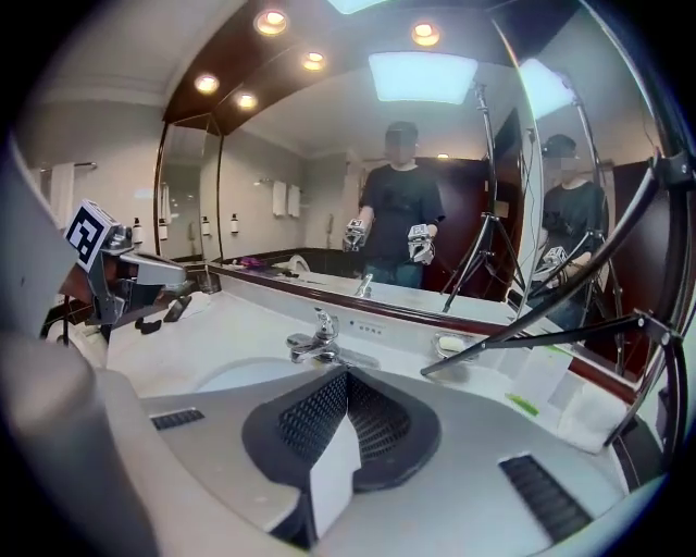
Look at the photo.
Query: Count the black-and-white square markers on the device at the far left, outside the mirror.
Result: one
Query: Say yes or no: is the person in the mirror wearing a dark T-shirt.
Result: yes
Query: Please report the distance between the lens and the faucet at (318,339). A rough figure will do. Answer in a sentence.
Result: I'd say 36 cm.
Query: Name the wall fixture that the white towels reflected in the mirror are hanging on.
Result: a towel rail
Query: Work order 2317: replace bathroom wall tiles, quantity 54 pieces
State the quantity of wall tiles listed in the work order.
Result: The work order lists 54 pieces.
